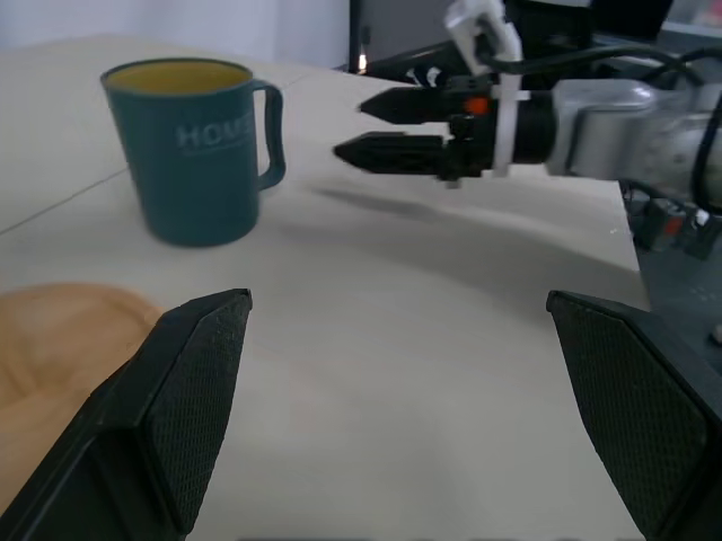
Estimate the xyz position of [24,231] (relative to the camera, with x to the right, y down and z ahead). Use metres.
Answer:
(-0.211, -0.025, 0.277)

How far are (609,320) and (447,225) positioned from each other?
241 mm

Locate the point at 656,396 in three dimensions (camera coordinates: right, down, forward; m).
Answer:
(0.044, 0.018, 0.065)

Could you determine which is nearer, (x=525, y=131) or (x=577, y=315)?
(x=577, y=315)

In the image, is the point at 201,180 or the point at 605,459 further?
the point at 201,180

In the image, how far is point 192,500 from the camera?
6.9cm

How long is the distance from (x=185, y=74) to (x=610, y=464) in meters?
0.295

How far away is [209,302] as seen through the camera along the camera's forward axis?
0.085m

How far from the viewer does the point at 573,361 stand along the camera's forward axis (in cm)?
9.1

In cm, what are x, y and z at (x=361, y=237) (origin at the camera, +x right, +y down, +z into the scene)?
(0.1, -2.3, 29.8)

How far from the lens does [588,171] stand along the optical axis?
278 mm

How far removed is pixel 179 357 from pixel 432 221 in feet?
0.882

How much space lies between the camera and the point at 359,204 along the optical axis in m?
0.331

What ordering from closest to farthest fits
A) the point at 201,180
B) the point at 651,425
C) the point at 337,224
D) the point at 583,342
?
the point at 651,425 → the point at 583,342 → the point at 201,180 → the point at 337,224

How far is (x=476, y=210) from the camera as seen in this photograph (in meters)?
0.338

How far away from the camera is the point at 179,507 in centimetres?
6.5

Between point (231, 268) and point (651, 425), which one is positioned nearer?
point (651, 425)

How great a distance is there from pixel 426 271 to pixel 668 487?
0.215 m

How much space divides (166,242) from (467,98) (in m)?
0.208

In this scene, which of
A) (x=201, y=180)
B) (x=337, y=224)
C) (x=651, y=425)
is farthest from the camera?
(x=337, y=224)

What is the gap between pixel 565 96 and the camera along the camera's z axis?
268mm

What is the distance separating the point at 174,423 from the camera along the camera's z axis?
0.064 meters

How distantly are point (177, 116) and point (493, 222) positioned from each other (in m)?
0.219
